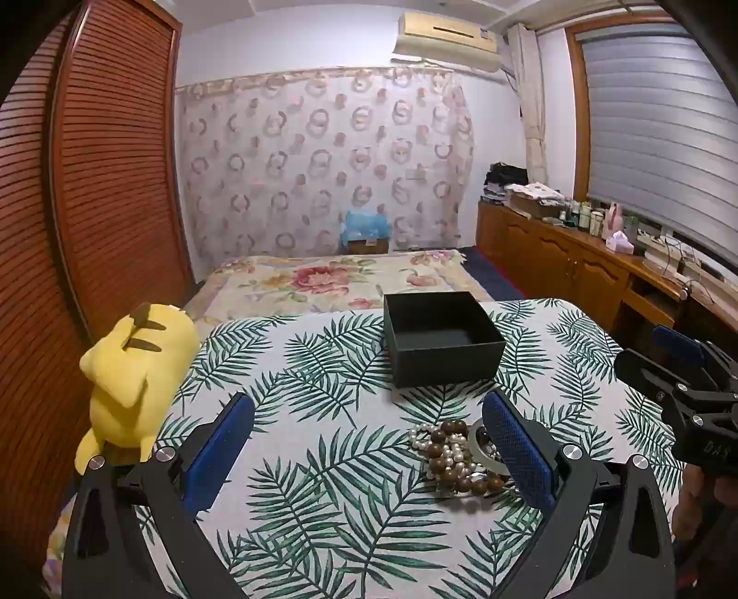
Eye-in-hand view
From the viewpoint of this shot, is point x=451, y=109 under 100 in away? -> yes
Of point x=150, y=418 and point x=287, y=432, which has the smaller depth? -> point x=287, y=432
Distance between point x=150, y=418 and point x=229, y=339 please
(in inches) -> 10.6 in
